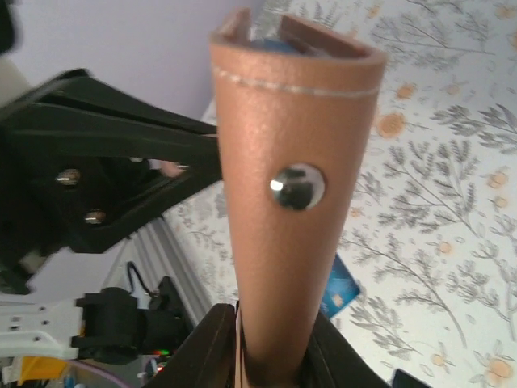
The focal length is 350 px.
The blue plastic credit card within 10 cm of the fingers' ends? Return a boolean.
false

